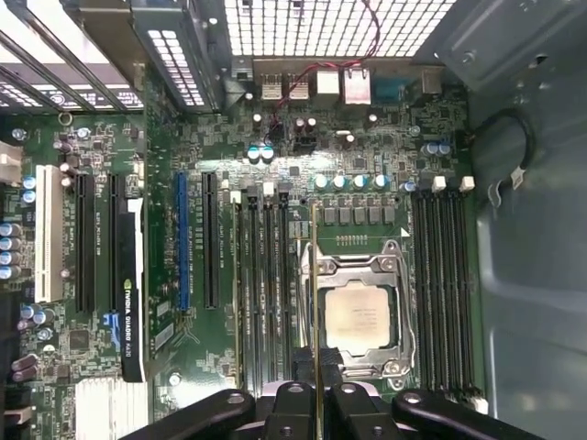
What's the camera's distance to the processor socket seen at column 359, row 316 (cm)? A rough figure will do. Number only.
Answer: 24
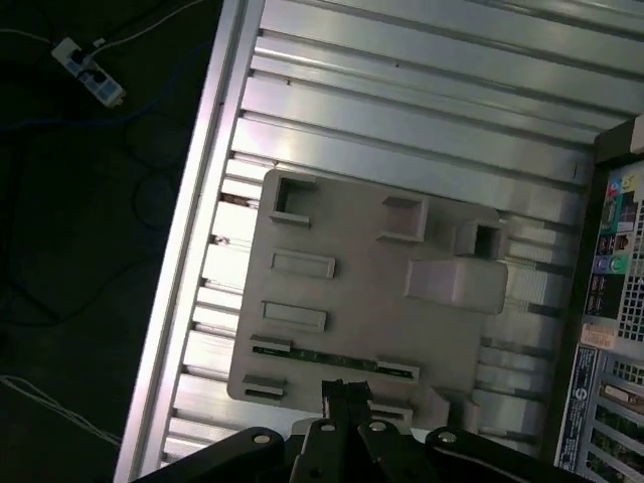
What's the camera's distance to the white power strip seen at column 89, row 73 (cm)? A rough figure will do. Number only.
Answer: 116
